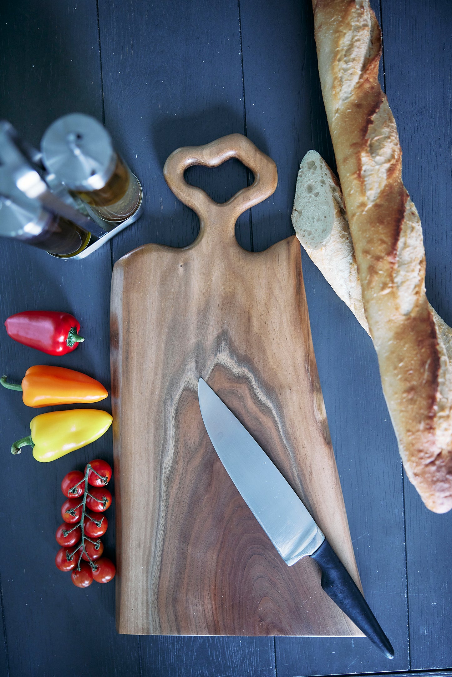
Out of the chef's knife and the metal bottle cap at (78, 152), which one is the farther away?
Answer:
The chef's knife is more distant.
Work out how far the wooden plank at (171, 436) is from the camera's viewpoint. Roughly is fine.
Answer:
It's about 542mm away.
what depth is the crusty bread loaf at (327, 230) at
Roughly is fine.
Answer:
It's about 521mm away.
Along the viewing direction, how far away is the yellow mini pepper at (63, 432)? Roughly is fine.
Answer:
It's roughly 542mm from the lens.
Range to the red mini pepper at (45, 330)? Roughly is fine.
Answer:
Somewhere near 536mm.
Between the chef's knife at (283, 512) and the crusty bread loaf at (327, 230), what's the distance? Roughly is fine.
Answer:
That's roughly 286mm.
